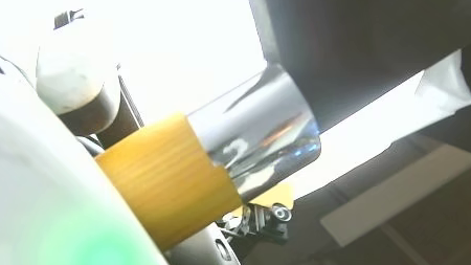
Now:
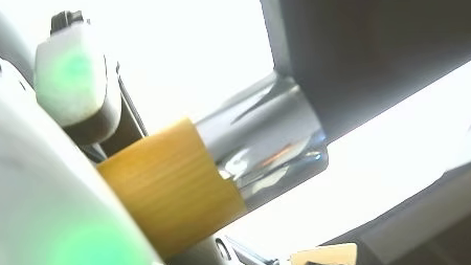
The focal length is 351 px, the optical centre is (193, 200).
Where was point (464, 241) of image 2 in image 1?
[416, 224]
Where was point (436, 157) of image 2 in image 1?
[386, 123]
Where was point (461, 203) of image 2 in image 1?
[414, 188]
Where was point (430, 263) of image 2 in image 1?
[386, 246]
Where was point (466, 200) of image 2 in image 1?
[419, 185]
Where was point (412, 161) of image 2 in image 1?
[362, 125]
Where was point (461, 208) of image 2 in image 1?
[414, 193]
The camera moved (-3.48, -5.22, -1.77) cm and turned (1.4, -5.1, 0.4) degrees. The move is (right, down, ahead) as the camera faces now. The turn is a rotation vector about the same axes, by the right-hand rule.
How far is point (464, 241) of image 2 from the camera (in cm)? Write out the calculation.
Same point in image 1: (416, 224)
Lens distortion: too large to triangulate
Depth ≈ 200.7 cm
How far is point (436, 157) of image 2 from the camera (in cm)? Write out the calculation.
Same point in image 1: (386, 123)
Lens distortion: too large to triangulate
Depth ≈ 61.7 cm
